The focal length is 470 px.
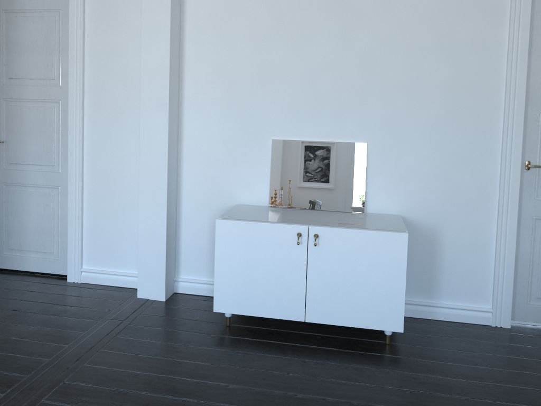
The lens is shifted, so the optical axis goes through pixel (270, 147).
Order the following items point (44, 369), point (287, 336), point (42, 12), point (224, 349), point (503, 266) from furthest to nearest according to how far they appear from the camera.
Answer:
point (42, 12) → point (503, 266) → point (287, 336) → point (224, 349) → point (44, 369)

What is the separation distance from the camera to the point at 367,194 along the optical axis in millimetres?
3372

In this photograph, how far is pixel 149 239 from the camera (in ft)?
11.4

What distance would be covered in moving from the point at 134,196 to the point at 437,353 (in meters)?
2.43

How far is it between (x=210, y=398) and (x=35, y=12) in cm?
326

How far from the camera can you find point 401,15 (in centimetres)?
326

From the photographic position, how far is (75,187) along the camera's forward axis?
3.76 metres

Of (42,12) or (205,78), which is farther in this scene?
(42,12)

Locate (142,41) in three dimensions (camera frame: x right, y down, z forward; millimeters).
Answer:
(-941, -778, 3415)

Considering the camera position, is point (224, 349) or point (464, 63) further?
point (464, 63)

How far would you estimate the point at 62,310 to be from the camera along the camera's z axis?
3.27 metres

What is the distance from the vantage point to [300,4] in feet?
11.1

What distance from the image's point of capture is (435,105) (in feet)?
10.7

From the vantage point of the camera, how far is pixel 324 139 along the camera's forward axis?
134 inches

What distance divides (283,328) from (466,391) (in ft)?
3.79

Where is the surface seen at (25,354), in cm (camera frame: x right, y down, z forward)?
(-140, 118, 265)

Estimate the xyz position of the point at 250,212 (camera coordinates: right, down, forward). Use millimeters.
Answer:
(-313, 1032, 7359)

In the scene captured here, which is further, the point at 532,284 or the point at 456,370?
the point at 532,284

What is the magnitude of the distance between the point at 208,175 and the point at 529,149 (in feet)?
7.55

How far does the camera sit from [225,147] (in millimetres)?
3549

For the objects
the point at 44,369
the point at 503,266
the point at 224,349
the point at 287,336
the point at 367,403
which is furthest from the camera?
the point at 503,266

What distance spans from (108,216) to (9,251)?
1.03 m

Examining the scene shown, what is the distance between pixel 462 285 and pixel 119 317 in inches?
94.3
